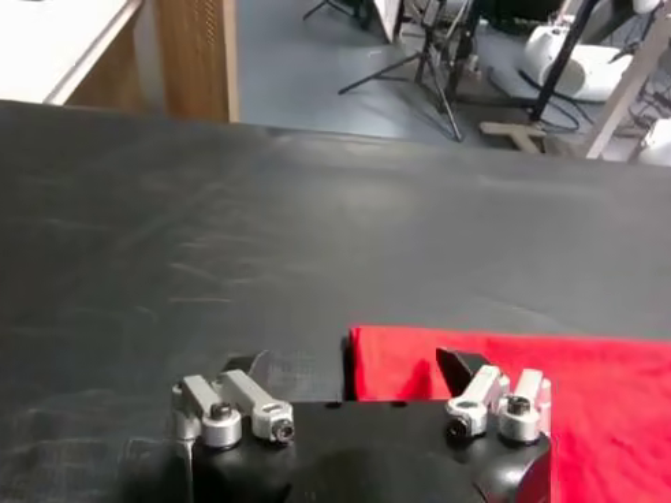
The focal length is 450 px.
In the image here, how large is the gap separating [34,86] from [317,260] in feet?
1.054

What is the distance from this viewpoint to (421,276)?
27.7cm

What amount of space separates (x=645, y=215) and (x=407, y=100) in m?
1.999

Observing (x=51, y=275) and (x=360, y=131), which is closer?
(x=51, y=275)

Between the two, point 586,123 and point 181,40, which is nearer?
point 181,40

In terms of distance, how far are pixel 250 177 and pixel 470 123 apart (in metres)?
2.000

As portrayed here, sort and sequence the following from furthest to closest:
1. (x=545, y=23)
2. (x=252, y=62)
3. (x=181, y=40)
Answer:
(x=545, y=23) > (x=252, y=62) > (x=181, y=40)

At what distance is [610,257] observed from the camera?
31.5 cm

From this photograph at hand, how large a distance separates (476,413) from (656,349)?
0.161m

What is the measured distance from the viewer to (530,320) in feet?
0.869

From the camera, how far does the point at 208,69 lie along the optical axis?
0.790 meters

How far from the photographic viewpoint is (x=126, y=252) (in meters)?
0.256

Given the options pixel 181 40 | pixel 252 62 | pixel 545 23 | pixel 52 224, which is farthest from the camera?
pixel 545 23

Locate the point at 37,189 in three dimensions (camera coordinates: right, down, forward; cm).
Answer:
(-18.7, -3.9, 28.2)

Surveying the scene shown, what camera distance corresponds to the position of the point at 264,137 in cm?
35.8

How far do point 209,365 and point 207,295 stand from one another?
4.3cm

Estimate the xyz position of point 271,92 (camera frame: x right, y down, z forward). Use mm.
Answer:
(-302, -748, 2114)

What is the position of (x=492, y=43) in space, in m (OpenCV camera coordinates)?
(1.062, -1.405, 3.013)

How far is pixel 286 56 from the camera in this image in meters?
2.418

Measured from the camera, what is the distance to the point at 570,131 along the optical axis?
221.7 cm

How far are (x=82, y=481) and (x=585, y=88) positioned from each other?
2.813m

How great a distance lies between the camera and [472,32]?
1.892 meters

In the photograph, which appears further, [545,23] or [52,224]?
[545,23]
